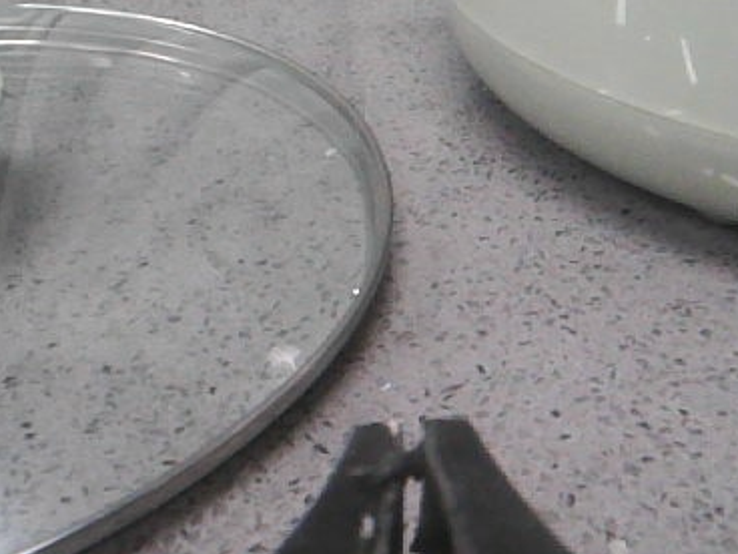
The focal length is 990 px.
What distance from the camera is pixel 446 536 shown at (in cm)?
9.1

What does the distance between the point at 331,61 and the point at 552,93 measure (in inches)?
4.80

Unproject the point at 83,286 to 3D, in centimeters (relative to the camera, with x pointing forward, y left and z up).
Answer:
(23.1, 6.6, -0.2)

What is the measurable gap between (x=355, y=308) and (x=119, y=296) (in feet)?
0.19

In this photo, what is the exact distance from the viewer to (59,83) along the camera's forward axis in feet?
1.06

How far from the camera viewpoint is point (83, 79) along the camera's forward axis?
1.063 feet

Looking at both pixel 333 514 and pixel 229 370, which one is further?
pixel 229 370

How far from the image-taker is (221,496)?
0.18 metres

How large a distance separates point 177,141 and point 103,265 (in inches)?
2.51

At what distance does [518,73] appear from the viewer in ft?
0.81

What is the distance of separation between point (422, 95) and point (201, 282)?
0.12 m

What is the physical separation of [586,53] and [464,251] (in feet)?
0.18

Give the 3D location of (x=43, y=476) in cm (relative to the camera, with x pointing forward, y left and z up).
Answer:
(18.3, 5.9, -3.6)

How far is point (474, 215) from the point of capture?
0.26 m

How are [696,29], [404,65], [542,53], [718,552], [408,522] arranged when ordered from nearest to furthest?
[408,522], [718,552], [696,29], [542,53], [404,65]

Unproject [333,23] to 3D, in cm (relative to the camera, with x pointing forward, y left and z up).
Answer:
(36.8, 1.3, 9.5)

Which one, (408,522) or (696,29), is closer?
(408,522)

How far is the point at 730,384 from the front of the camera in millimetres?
204

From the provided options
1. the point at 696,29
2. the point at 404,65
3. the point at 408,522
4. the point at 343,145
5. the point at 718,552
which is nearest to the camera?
the point at 408,522

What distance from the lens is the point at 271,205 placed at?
26.1 centimetres

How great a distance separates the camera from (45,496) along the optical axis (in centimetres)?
18.0

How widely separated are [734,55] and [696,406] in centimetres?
7.1
